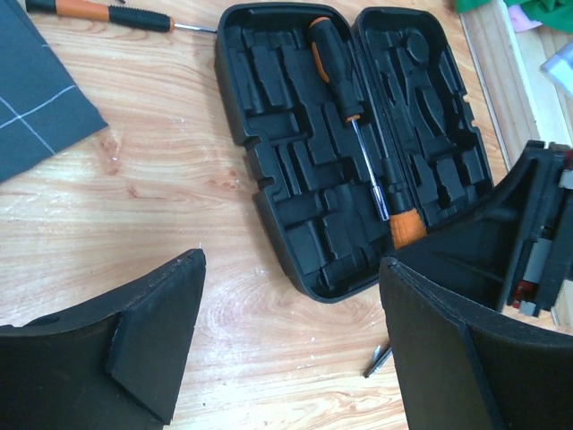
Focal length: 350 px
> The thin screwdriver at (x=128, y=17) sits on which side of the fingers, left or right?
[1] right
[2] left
2
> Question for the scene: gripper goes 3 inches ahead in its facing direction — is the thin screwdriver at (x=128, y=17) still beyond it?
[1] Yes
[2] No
1
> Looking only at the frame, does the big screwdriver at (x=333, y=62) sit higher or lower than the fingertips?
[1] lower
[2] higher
2
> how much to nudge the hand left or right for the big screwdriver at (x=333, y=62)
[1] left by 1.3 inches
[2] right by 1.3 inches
2
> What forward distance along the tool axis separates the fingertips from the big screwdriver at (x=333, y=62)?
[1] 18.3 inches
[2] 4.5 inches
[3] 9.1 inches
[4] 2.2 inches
3
